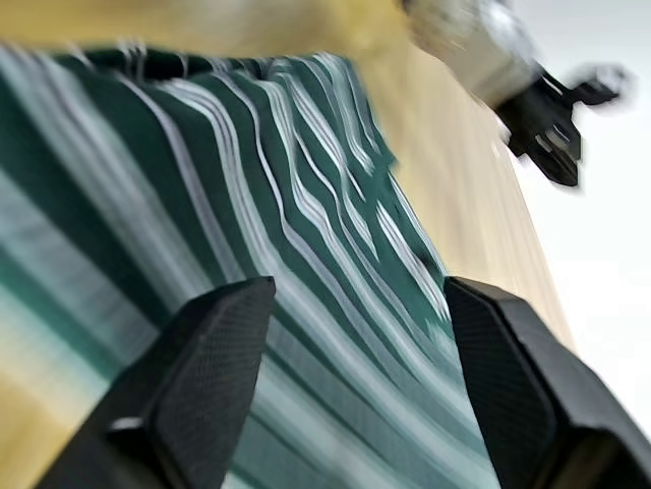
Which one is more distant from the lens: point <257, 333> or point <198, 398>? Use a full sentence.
Looking at point <257, 333> and point <198, 398>, the one further back is point <257, 333>.
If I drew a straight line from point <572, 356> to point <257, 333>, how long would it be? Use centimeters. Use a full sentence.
As the crow flies, point <572, 356> to point <257, 333> is 7.6 centimeters.
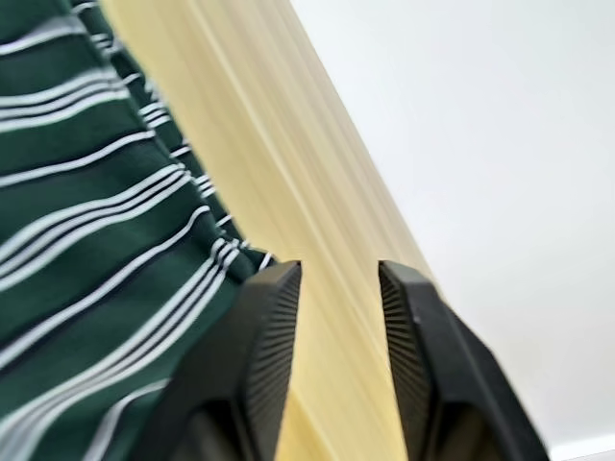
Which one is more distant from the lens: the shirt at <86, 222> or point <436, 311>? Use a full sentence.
Looking at the shirt at <86, 222> and point <436, 311>, the one further back is the shirt at <86, 222>.
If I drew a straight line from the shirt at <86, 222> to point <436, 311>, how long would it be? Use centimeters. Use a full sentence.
As the crow flies, the shirt at <86, 222> to point <436, 311> is 16.8 centimeters.
